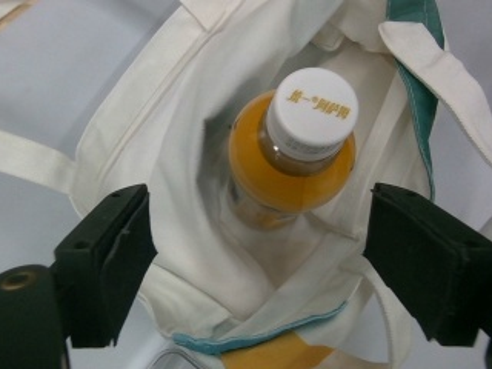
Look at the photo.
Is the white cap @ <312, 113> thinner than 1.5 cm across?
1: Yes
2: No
2
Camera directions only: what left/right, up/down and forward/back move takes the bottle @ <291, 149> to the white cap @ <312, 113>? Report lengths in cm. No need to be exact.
Right by 1 cm, up by 1 cm, back by 1 cm.
